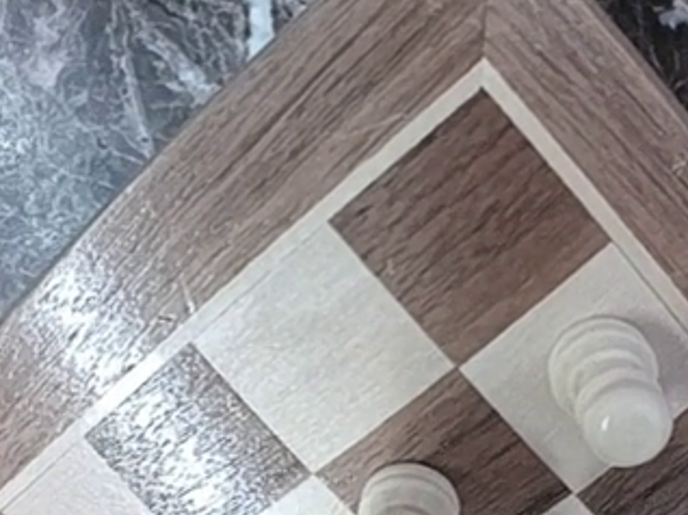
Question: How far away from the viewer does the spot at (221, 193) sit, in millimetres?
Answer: 115

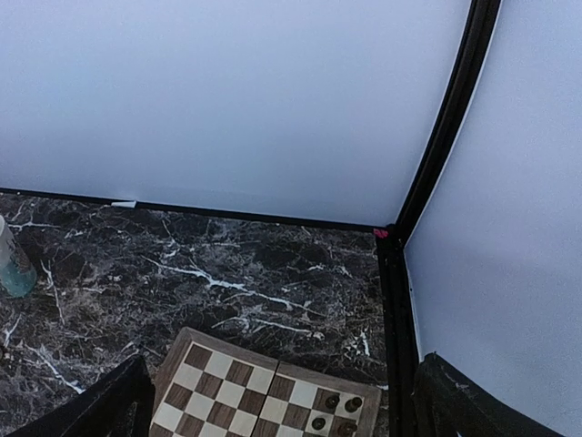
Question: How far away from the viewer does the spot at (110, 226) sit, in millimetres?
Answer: 561

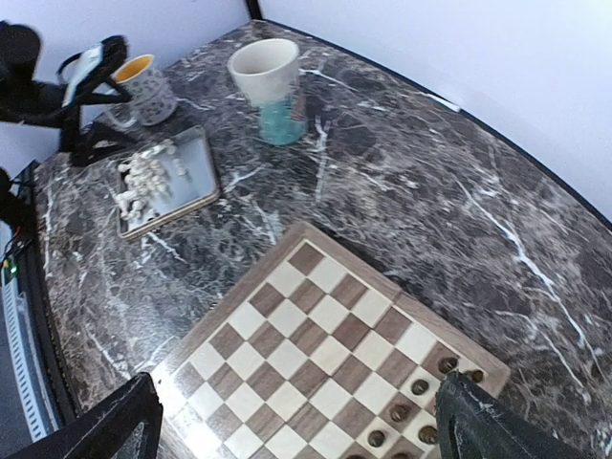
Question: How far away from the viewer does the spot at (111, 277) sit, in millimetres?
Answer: 420

